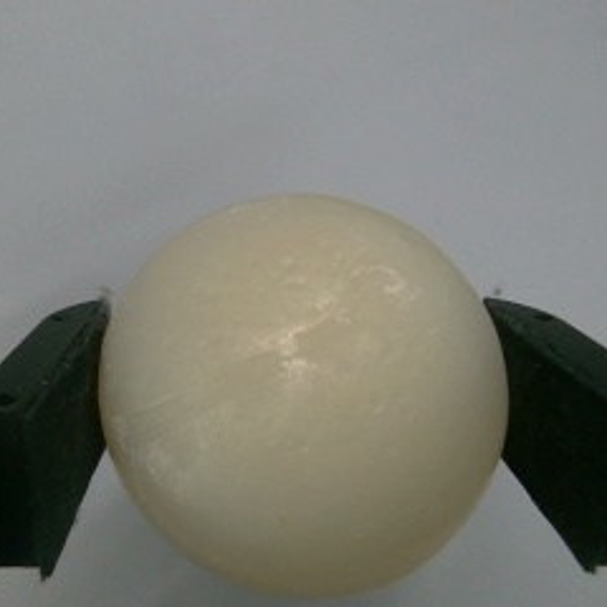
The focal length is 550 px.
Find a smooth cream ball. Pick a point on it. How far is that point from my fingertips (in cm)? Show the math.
Where the fingertips would meet: at (284, 340), depth ≈ 11.4 cm
Smooth cream ball: at (302, 373), depth ≈ 7.4 cm
Ahead = object depth - fingertip depth = 7.4 - 11.4 = -4.0 cm
Right of the fingertips ≈ -0.1 cm
Down from the fingertips ≈ 0.2 cm
Distance = √(ahead² + right² + down²) = √((-4.0)² + (-0.1)² + 0.2²) = 4.0 cm
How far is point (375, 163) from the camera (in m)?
0.209
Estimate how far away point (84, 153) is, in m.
0.211
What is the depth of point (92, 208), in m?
0.198
